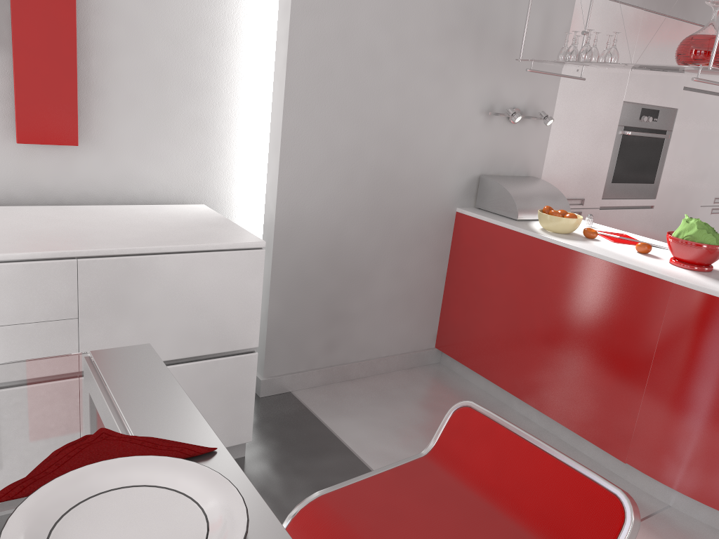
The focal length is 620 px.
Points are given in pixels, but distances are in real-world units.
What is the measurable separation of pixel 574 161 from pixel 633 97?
1.92ft

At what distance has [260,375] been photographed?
2897 mm

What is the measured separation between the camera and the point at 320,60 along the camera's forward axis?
2569 millimetres

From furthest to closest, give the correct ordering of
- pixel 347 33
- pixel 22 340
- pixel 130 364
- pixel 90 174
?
pixel 347 33 > pixel 90 174 > pixel 22 340 > pixel 130 364

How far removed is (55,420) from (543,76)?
123 inches

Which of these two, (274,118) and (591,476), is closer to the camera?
(591,476)

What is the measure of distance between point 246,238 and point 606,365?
60.8 inches

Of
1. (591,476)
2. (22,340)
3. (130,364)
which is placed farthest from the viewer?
(22,340)

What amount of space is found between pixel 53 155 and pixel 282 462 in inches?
57.0

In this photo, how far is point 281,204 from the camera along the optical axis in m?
2.67

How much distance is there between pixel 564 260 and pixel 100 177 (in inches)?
76.5

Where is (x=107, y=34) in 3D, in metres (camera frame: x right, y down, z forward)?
(-0.93, -0.87, 2.30)

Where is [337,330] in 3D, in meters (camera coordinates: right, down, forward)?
(-0.11, 0.30, 3.04)

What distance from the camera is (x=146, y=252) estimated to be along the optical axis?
192cm

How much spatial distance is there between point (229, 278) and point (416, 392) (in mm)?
1363

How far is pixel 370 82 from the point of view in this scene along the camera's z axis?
8.96ft

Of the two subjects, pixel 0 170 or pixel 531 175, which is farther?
pixel 531 175

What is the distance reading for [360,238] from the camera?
295 centimetres

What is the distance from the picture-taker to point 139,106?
243 cm

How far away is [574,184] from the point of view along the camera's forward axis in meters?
3.70

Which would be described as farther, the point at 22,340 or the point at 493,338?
the point at 493,338

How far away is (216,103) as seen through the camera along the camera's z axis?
8.52 feet

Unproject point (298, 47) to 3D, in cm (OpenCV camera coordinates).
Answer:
(-25, -89, 250)
